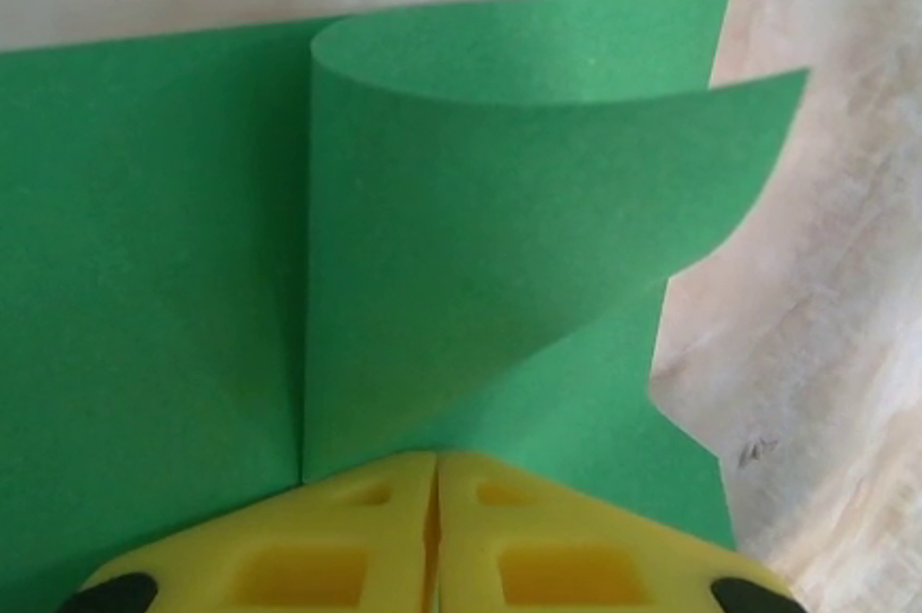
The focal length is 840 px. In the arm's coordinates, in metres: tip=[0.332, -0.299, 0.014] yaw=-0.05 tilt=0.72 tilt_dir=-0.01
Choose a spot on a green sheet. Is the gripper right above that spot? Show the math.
Green sheet: pixel (39, 356)
Where the gripper would land: (429, 487)
Offset right in the image ≈ -0.036 m
Offset up in the image ≈ 0.033 m
Image right, in the arm's axes = (cos(yaw), sin(yaw)) = (cos(-0.05), sin(-0.05)) = (0.999, -0.050)
Image up, in the arm's axes = (-sin(yaw), cos(yaw)) = (0.050, 0.999)
Move = offset right × image right + offset up × image up = -0.036 × (0.999, -0.050) + 0.033 × (0.050, 0.999) = (-0.034, 0.035) m
New position = tip + move = (0.332, -0.299) + (-0.034, 0.035) = (0.298, -0.264) m
Length of the move = √((-0.034)² + 0.035²) = 0.049 m
Lined up (within 0.02 m)? 0.049 ≥ 0.02, so no
